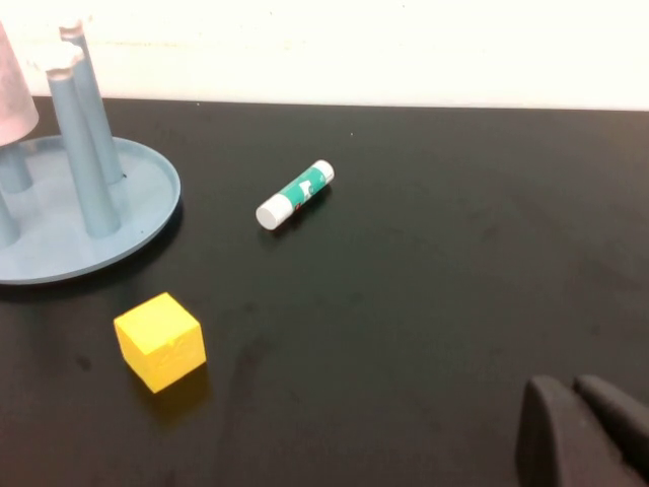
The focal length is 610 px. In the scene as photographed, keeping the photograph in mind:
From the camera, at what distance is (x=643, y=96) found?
2.081 ft

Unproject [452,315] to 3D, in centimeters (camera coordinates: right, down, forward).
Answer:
(8.9, 4.2, 40.0)

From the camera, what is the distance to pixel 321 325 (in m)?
0.390

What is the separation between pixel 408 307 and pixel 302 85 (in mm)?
322

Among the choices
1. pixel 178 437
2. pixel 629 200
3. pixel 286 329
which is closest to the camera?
pixel 178 437

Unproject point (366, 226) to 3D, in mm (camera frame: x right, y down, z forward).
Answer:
(39, -18, 471)

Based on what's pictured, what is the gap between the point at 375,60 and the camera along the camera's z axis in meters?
0.617

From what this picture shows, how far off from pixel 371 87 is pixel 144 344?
1.325ft

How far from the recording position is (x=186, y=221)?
0.472m

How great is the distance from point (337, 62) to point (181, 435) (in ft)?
1.380

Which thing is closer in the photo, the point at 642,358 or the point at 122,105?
the point at 642,358

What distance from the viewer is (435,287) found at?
42.0cm

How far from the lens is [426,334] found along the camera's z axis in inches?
15.24

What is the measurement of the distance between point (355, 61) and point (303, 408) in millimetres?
395

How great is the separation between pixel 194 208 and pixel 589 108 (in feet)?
1.404

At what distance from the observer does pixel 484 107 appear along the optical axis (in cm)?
64.2

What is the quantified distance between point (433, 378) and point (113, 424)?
7.15 inches

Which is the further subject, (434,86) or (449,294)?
(434,86)

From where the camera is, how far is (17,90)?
0.437 m

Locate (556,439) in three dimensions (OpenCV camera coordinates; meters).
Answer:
(0.035, 0.028, 0.091)

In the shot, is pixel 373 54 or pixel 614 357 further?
pixel 373 54

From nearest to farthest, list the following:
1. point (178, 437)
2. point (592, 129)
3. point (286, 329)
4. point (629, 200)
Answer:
point (178, 437)
point (286, 329)
point (629, 200)
point (592, 129)

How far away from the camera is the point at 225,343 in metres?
0.377
